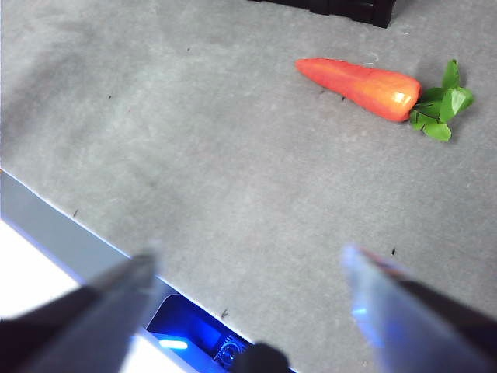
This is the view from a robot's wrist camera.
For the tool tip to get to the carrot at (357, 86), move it 0.10 m right, 0.04 m up and 0.24 m forward.
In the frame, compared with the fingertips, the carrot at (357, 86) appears higher.
